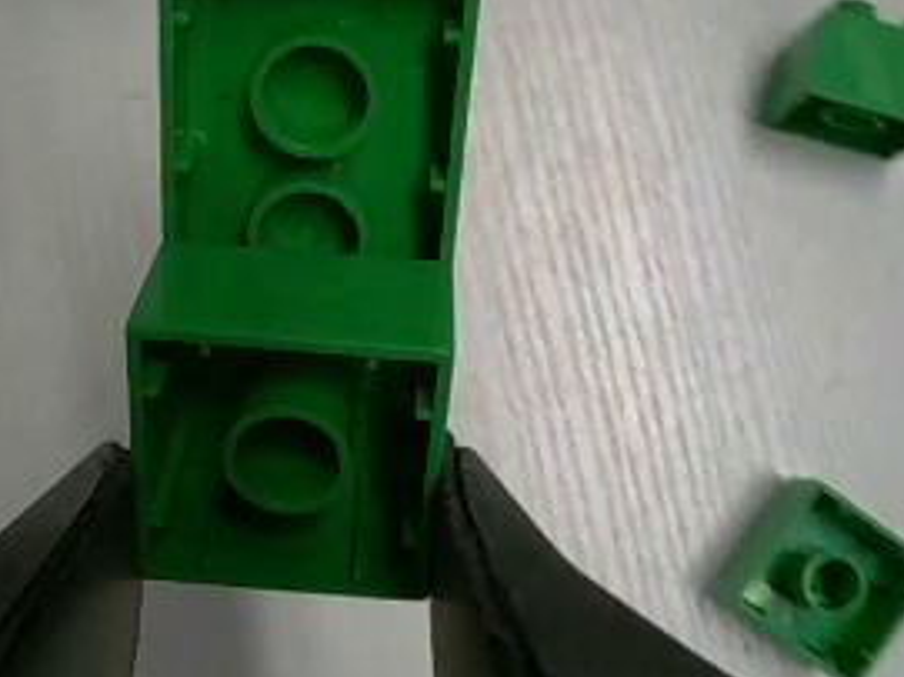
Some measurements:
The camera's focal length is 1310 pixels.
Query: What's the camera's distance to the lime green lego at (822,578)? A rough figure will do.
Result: Its depth is about 28 cm.
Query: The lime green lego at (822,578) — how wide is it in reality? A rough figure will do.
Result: Approximately 4 cm.
